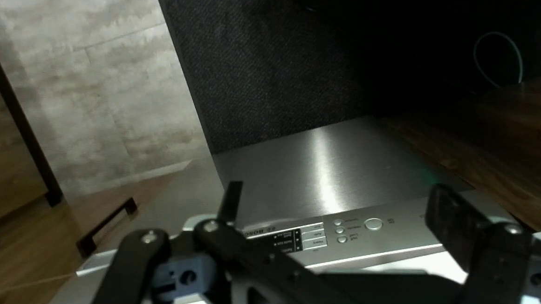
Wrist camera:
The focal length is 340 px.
1. Next: the spot at pixel (323, 114) or the panel at (400, 233), which is closer to the camera?
The panel at (400, 233).
2. Between the spot at pixel (215, 179) and the large round button at (373, 224), which is nearer the lens?
The large round button at (373, 224).
3. What distance is the spot at pixel (94, 164) from the camera at (cm)?
Roughly 123.0 centimetres.
